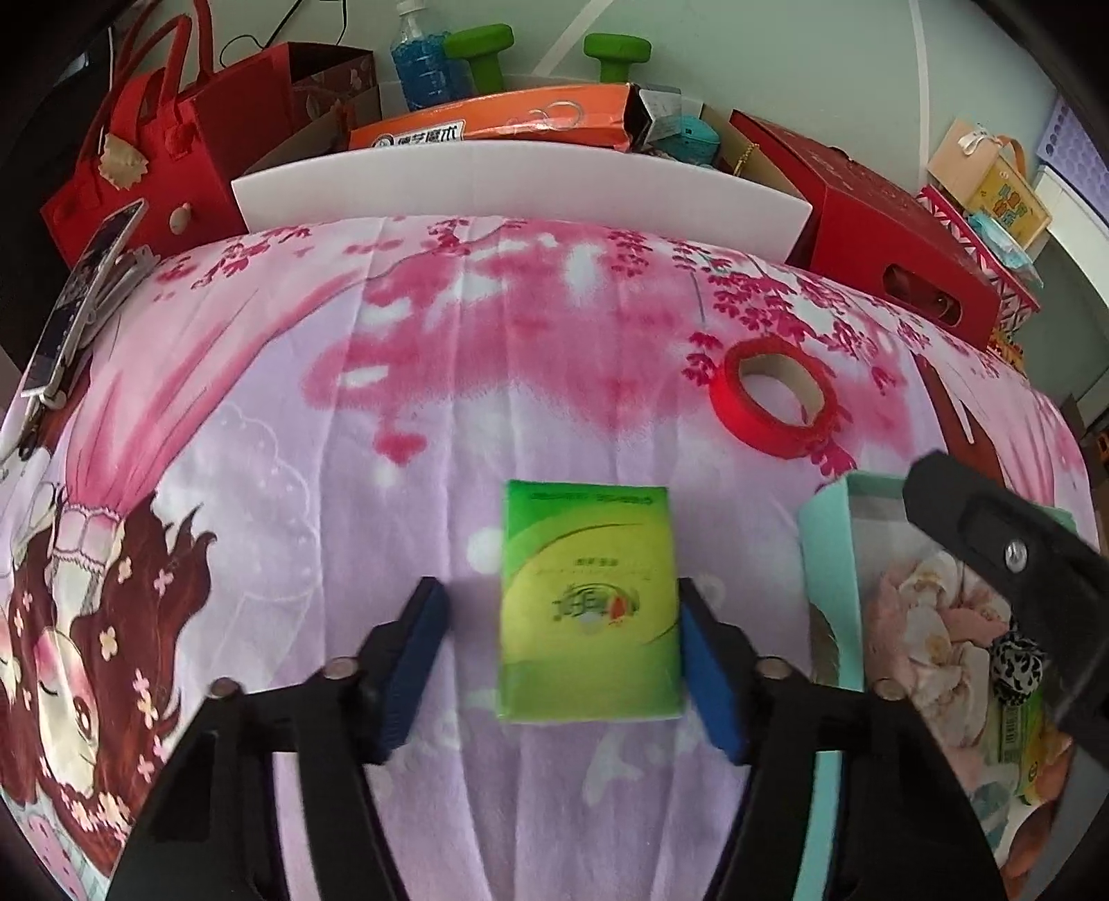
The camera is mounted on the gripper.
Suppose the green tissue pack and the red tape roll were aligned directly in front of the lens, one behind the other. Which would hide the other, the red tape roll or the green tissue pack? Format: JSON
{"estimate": "the green tissue pack"}

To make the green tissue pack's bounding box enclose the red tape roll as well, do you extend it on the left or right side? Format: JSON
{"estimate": "right"}

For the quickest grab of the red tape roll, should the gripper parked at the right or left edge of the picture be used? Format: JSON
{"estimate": "right"}

